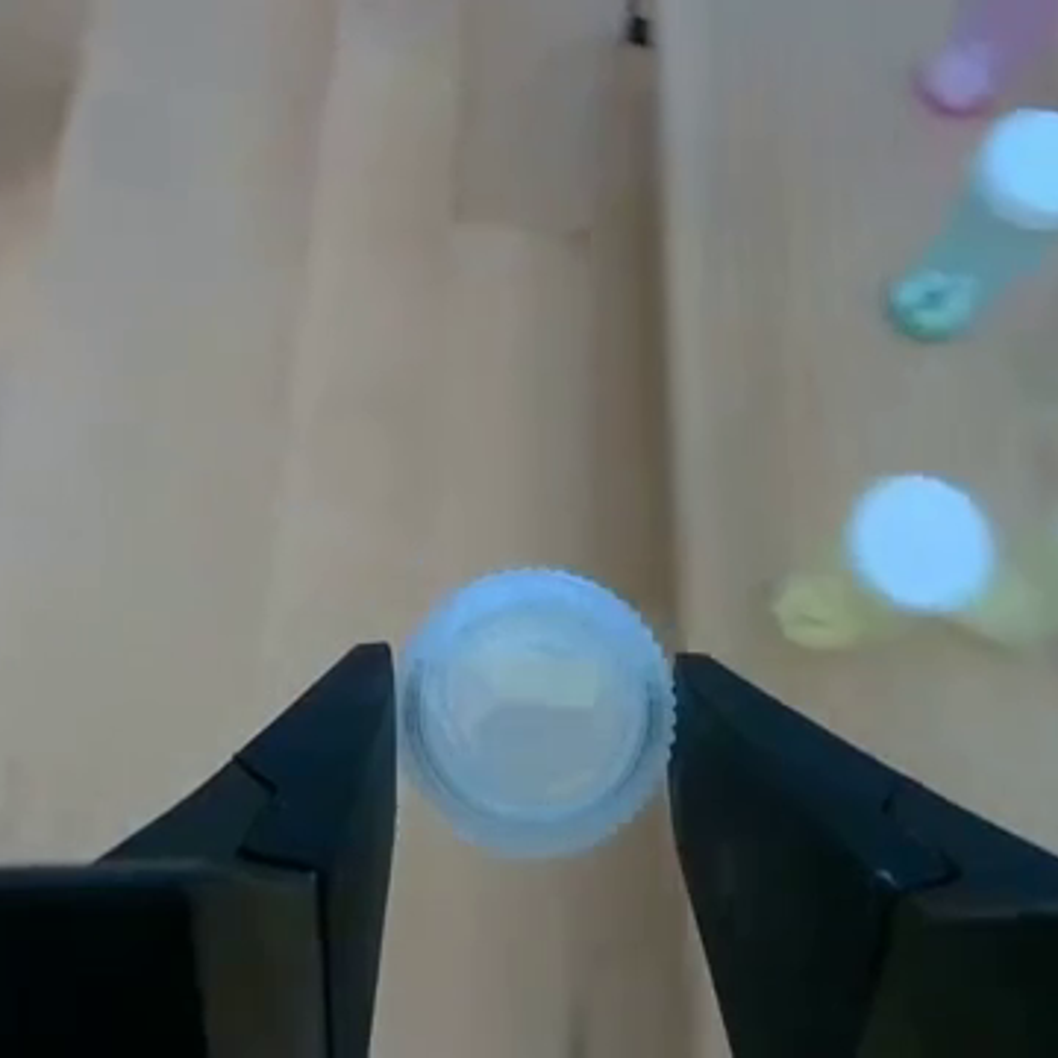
Operator: In the OpenGL convention, where the camera looks down the negative z axis, which object has a z value nearer to zero, the bottle near (x=1044, y=160) or the white cap near (x=533, y=665)?
Robot: the white cap
Operator: If this photo were flipped top-to-bottom, would the bottle near (x=1044, y=160) appear to the right or left of the white cap near (x=533, y=665)?
Robot: right
Operator: If a tool sweeps the bottle near (x=1044, y=160) leftward in the camera image, does the bottle near (x=1044, y=160) get closer to the white cap near (x=533, y=665)?
Robot: yes
Operator: Suppose a depth sensor's output is colored so far things are bright and near things are dark. Which of the pale round cap near (x=918, y=539) or the white cap near (x=533, y=665) shows up brighter?
Robot: the pale round cap
